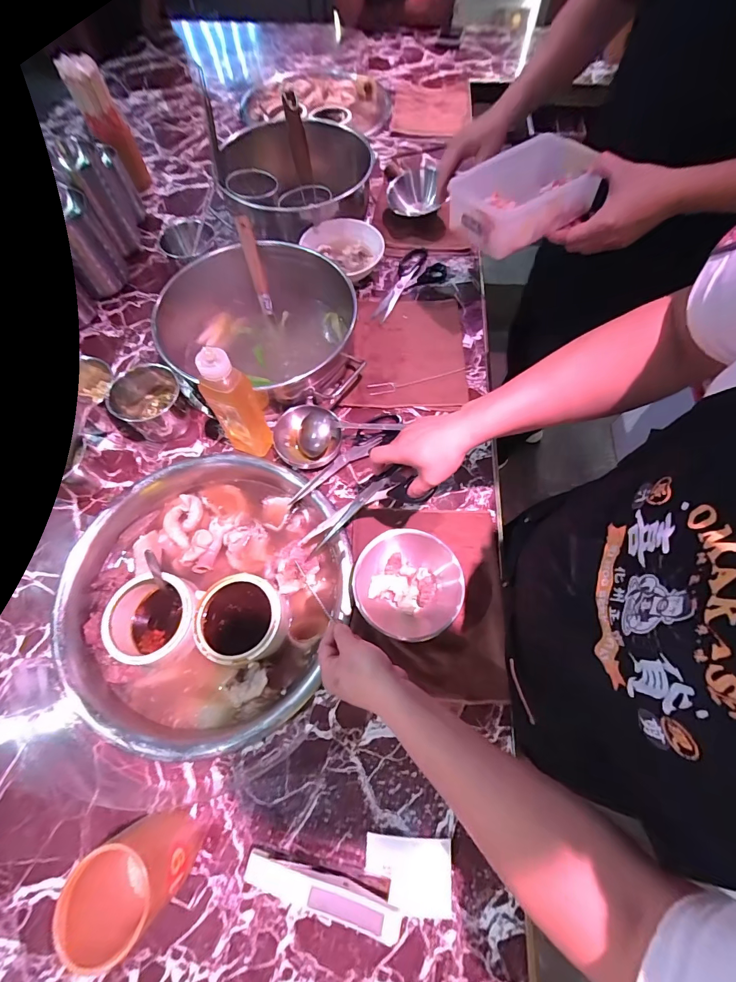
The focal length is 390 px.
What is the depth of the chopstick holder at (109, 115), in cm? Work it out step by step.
Endpoints: (69, 54), (145, 191)
Real size ~ 36.9 cm
Apparent size = sqrt((145 - 69)**2 + (191 - 54)**2) = 157 px
Distance = focal length * real size / apparent size = 390 * 36.9 / 157 = 91.7 cm
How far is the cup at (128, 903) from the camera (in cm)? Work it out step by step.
Endpoints: (186, 810), (64, 967)
Real size ~ 20.8 cm
Apparent size = sqrt((186 - 64)**2 + (967 - 810)**2) = 199 px
Distance = focal length * real size / apparent size = 390 * 20.8 / 199 = 40.8 cm
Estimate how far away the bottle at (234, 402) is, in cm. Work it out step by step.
Endpoints: (202, 347), (266, 456)
Real size ~ 19.4 cm
Apparent size = sqrt((266 - 202)**2 + (456 - 347)**2) = 126 px
Distance = focal length * real size / apparent size = 390 * 19.4 / 126 = 60.0 cm
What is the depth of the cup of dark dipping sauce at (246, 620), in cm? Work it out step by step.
Endpoints: (194, 624), (288, 624)
Real size ~ 14.1 cm
Apparent size = 288 - 194 = 94 px
Distance = focal length * real size / apparent size = 390 * 14.1 / 94 = 58.5 cm
